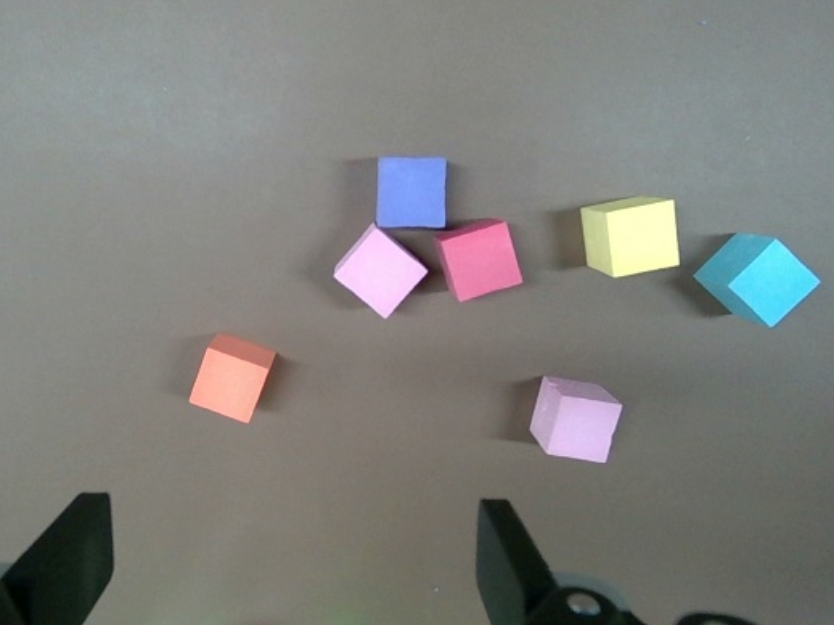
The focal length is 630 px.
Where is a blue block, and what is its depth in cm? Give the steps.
Location: (756, 277)
Endpoints: (725, 246), (789, 310)
Size in the image = sqrt((789 - 725)^2 + (310 - 246)^2) = 91 px
Actual size: about 8.1 cm
Distance = focal length * actual size / size in the image = 630 * 8.1 / 91 = 56.1 cm
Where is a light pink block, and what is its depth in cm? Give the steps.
Location: (577, 413)
Endpoints: (534, 410), (613, 430)
Size in the image = sqrt((613 - 534)^2 + (430 - 410)^2) = 81 px
Actual size: about 7.7 cm
Distance = focal length * actual size / size in the image = 630 * 7.7 / 81 = 59.9 cm
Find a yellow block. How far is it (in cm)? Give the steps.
Location: (630, 236)
Endpoints: (626, 200), (635, 273)
Size in the image = sqrt((635 - 626)^2 + (273 - 200)^2) = 74 px
Actual size: about 6.8 cm
Distance = focal length * actual size / size in the image = 630 * 6.8 / 74 = 57.9 cm
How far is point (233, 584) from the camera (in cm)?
70.6
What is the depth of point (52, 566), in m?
0.12
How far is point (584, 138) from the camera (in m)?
0.60
